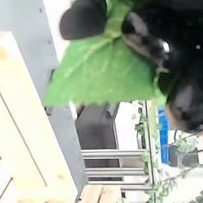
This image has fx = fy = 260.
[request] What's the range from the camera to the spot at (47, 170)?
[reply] Roughly 559 mm.
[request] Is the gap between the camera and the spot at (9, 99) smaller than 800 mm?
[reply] yes
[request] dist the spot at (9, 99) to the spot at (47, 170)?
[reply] I'd say 166 mm.
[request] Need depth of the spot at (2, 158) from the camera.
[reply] That's 564 mm.
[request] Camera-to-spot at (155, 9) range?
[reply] It's roughly 87 mm from the lens.
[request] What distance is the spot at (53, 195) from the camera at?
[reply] Estimated at 598 mm.
